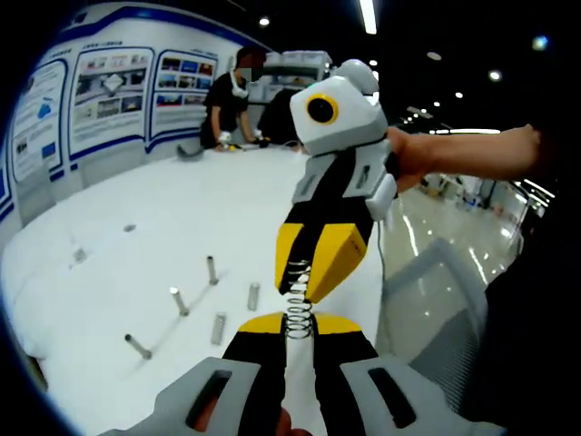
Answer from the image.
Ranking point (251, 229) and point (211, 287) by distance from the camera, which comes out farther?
Point (251, 229).
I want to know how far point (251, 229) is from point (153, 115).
212.9 centimeters.
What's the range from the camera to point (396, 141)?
14.8 centimeters.
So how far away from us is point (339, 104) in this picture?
12.3 centimeters.
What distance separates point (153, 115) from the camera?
146.7 centimeters.
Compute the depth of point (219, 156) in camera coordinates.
106.3 centimeters.
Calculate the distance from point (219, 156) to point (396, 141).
111.5 centimeters.
